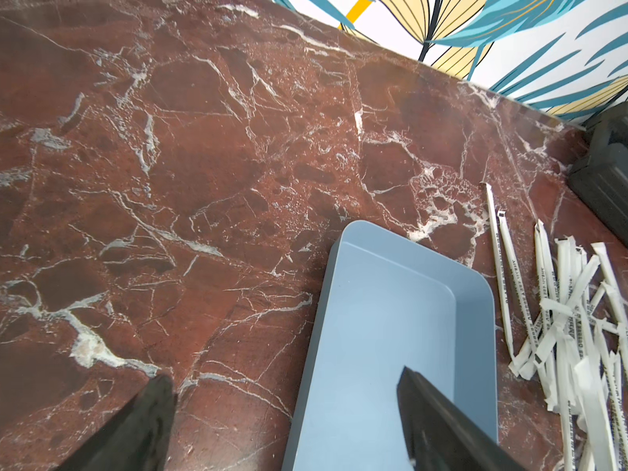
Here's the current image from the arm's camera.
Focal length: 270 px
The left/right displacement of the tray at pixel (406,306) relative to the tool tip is 13 centimetres to the right.
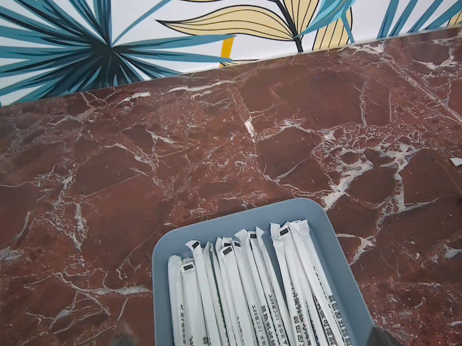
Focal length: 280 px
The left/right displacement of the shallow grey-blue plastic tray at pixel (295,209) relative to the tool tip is 5 centimetres to the right.
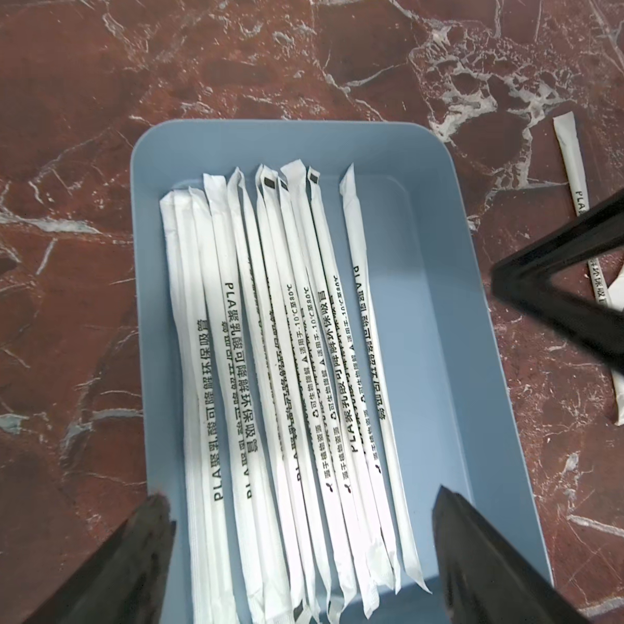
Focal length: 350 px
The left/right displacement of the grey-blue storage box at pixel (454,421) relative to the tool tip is 10 centimetres to the right.
